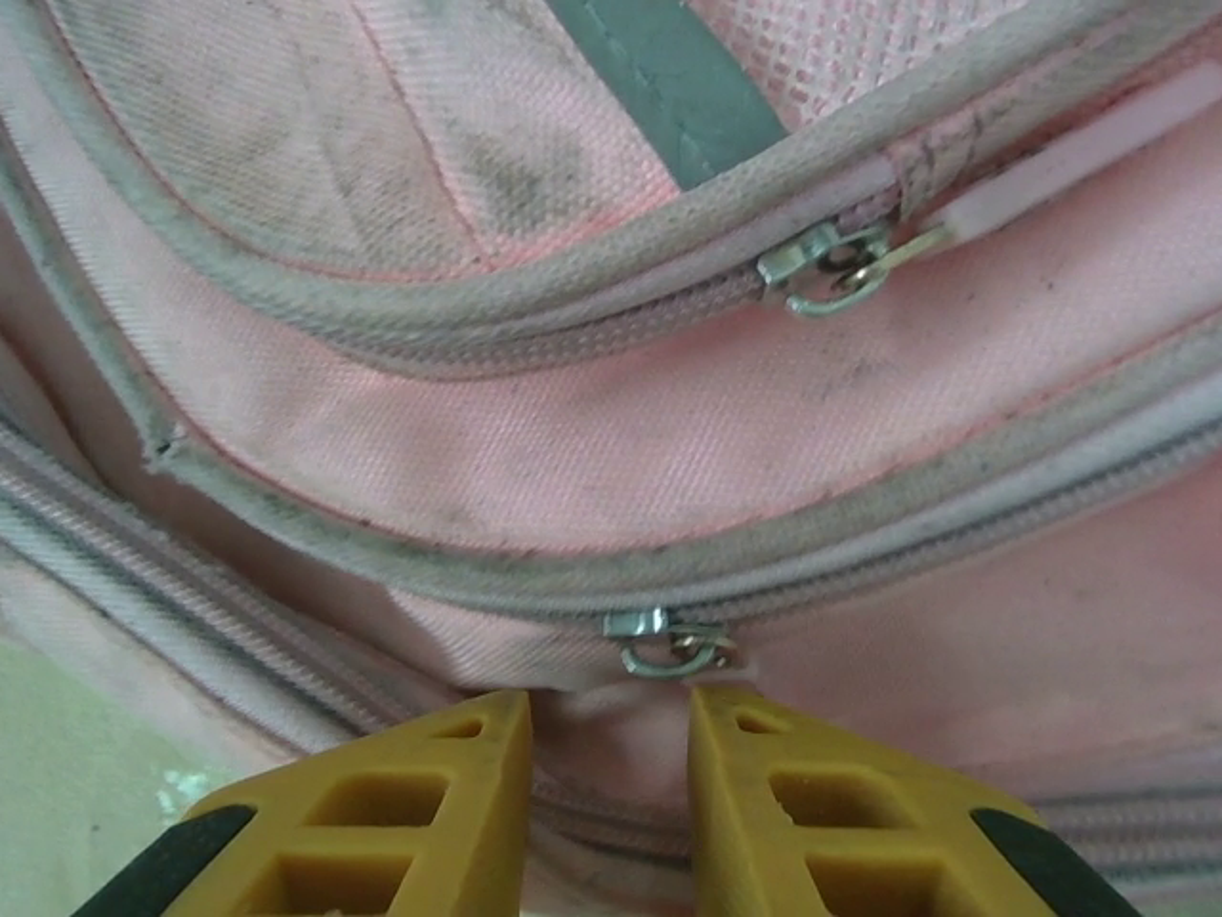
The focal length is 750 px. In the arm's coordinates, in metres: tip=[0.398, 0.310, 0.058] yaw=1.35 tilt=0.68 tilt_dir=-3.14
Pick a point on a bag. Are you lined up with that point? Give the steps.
Bag: at (573, 421)
Going straight down, the gripper lands at: (619, 719)
Offset right in the image ~ -0.003 m
Offset up in the image ~ 0.036 m
Image right, in the arm's axes = (cos(yaw), sin(yaw)) = (cos(1.35), sin(1.35)) = (0.219, 0.976)
Image up, in the arm's axes = (-sin(yaw), cos(yaw)) = (-0.976, 0.219)
Move = offset right * image right + offset up * image up = -0.003 * (0.219, 0.976) + 0.036 * (-0.976, 0.219) = (-0.036, 0.005) m
New position = tip + move = (0.398, 0.310) + (-0.036, 0.005) = (0.362, 0.315) m
Length of the move = sqrt((-0.036)**2 + 0.005**2) = 0.036 m
Lined up (within 0.02 m)? 0.036 >= 0.02, so no
